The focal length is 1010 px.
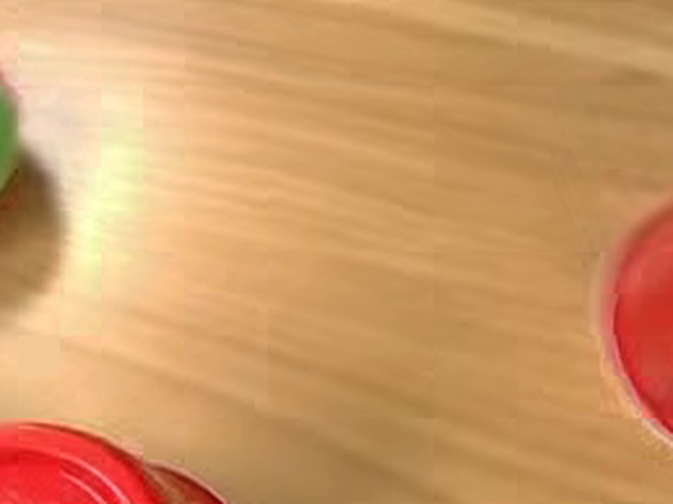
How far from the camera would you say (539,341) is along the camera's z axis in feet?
1.068

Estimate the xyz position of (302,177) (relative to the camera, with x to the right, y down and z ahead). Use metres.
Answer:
(-0.012, -0.024, 0.347)

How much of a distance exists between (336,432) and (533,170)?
113 millimetres

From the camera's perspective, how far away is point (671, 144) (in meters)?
0.357

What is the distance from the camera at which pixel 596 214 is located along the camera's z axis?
13.58 inches

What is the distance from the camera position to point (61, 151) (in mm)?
348

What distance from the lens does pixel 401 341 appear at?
324mm

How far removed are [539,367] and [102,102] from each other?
0.174 m

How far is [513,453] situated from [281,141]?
13.0cm

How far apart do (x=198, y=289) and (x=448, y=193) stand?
8.9 cm

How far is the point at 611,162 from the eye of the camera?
35.3 cm

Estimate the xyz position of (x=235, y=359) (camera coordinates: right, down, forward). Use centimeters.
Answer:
(-3.2, 3.5, 31.9)

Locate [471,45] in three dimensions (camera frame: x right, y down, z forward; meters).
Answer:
(0.047, -0.071, 0.371)

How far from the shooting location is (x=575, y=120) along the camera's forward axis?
0.359 meters

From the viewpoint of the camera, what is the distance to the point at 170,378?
0.316 m

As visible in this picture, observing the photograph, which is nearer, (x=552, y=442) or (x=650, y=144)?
(x=552, y=442)

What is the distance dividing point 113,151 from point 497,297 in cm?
13.9

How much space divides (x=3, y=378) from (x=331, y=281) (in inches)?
4.33

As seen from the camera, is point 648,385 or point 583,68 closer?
point 648,385

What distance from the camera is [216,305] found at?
12.87 inches

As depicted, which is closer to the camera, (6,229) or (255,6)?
(6,229)
